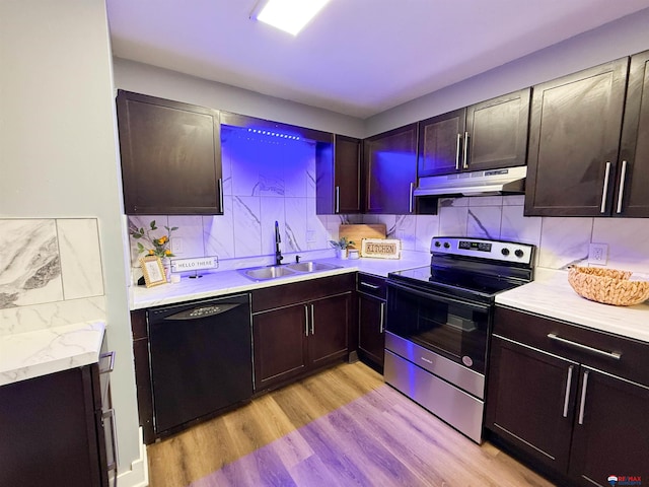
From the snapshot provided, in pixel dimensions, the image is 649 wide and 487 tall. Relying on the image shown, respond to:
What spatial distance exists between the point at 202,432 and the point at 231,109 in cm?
231

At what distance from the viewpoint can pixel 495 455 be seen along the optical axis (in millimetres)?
1591

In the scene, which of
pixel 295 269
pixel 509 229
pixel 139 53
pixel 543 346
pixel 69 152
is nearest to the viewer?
pixel 69 152

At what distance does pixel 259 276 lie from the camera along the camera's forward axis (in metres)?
2.47

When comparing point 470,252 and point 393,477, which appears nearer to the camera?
point 393,477

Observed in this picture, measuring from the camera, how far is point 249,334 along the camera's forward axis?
75.7 inches

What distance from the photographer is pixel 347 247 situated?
2924mm

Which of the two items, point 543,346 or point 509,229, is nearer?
point 543,346

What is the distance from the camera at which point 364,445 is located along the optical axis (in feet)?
5.44

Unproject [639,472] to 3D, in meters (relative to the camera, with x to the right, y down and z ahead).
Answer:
(1.30, 0.94, 1.14)

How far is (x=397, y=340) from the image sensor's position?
211 centimetres

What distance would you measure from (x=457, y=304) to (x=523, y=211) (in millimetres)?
769

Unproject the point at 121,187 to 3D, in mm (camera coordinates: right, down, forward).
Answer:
(-1102, -305, 1498)

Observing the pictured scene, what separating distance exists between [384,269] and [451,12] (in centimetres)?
170

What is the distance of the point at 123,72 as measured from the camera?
179 centimetres

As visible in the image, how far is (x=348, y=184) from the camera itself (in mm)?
2746

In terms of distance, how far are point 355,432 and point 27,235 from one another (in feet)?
6.47

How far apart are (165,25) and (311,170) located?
1.59 m

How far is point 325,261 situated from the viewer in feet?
9.17

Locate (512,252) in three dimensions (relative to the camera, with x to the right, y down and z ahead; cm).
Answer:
(134, 6, 196)

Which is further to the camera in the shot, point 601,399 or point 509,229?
point 509,229

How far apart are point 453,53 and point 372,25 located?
63 centimetres

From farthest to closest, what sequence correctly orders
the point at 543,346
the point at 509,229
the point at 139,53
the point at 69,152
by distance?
the point at 509,229 → the point at 139,53 → the point at 543,346 → the point at 69,152
